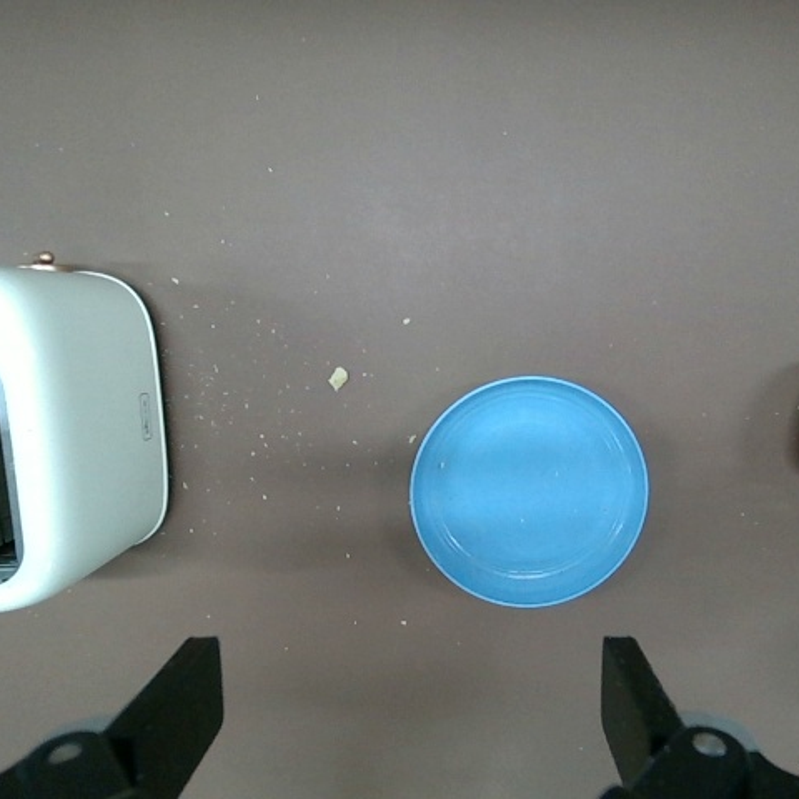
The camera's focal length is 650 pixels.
<question>I need the blue plate at x=528, y=490 at the toaster. Do I move it left or right in the picture? Format: JSON</question>
<answer>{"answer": "left"}</answer>
<question>Check this for me: is the blue plate at x=528, y=490 narrower than 26cm? Format: JSON</question>
<answer>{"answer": true}</answer>
<question>To head to the toaster, should the blue plate at x=528, y=490 move down or up in the image? Format: JSON</question>
<answer>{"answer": "up"}</answer>
